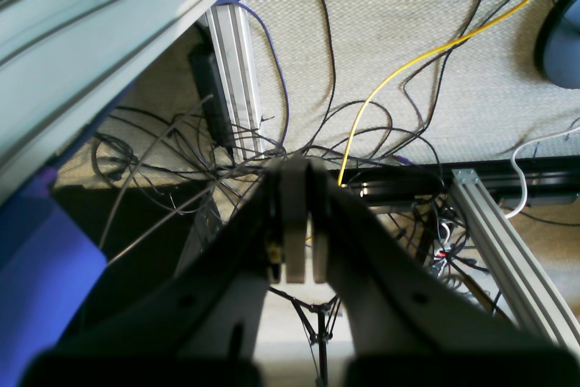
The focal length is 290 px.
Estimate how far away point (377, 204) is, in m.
0.74
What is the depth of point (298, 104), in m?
0.61
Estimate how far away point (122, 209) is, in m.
0.71
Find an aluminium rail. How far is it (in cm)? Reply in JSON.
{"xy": [502, 247], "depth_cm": 53.5}
